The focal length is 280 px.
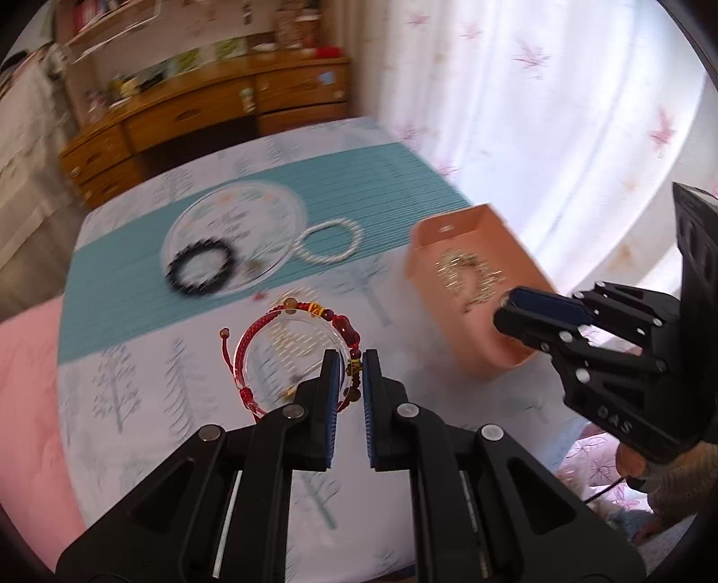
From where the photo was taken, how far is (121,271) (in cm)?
29.1

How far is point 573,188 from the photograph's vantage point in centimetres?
28.8

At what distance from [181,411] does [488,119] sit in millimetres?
573

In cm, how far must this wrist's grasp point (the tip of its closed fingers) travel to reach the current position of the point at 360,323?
13.5

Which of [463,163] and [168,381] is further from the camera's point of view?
[463,163]

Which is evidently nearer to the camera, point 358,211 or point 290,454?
point 290,454

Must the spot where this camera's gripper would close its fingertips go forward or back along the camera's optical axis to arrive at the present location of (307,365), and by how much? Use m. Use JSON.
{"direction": "forward", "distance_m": 0.103}

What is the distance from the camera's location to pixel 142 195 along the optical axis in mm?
386

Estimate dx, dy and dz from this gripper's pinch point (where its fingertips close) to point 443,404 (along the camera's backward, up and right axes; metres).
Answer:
(-0.090, -0.075, 0.082)

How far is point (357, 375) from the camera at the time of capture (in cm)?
12.1

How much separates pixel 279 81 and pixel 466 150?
695mm

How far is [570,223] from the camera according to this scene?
0.983ft

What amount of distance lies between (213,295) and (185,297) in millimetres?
38

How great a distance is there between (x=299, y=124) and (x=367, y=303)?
2.942 ft

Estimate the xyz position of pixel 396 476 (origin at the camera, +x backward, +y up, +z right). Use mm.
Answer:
(-185, -162, 37)

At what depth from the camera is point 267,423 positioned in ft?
0.233

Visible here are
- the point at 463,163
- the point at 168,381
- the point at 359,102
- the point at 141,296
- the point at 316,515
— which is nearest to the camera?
the point at 316,515

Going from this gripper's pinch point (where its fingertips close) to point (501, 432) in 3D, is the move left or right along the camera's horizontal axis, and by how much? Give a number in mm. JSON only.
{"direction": "right", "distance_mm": 43}

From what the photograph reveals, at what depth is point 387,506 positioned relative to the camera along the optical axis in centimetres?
16.9

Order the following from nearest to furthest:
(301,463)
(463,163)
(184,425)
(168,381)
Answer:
(301,463) < (184,425) < (168,381) < (463,163)

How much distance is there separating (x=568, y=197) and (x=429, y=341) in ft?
1.014

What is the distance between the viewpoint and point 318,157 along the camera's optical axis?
0.427 meters

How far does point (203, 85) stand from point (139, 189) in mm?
533

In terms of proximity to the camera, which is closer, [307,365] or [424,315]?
[307,365]

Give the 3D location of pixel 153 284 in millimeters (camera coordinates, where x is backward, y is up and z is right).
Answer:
(-282, -3, -248)

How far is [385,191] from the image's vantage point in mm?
379

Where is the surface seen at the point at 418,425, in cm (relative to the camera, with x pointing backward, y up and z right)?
(-7.1, -4.2, 1.9)
